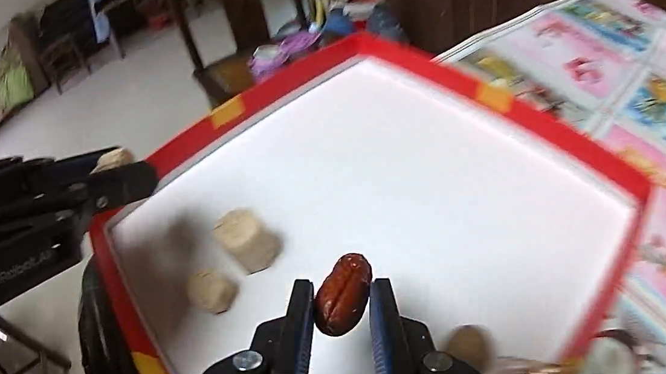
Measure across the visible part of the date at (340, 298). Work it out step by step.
Physical span ≈ 2.9 cm
Endpoints: (331, 336), (353, 253)
Span in the image = √((353 − 331)² + (336 − 253)²) = 86 px
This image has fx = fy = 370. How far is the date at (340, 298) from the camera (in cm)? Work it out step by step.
Distance = focal length × physical span ÷ span in the image = 370 × 2.9 ÷ 86 = 12.5 cm
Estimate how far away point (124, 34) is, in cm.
311.5
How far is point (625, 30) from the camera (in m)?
0.339
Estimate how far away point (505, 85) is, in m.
0.281
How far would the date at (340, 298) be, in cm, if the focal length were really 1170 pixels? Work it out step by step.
Distance = focal length × physical span ÷ span in the image = 1170 × 2.9 ÷ 86 = 39.5 cm
